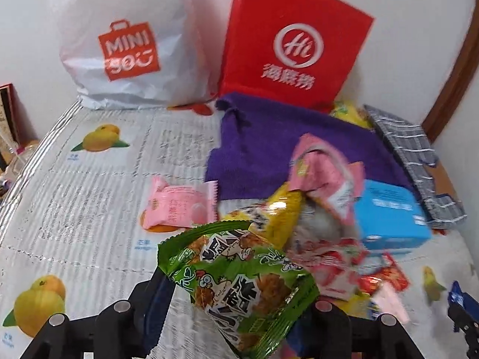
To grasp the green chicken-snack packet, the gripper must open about 40 mm.
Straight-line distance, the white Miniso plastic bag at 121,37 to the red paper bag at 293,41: 275 mm.
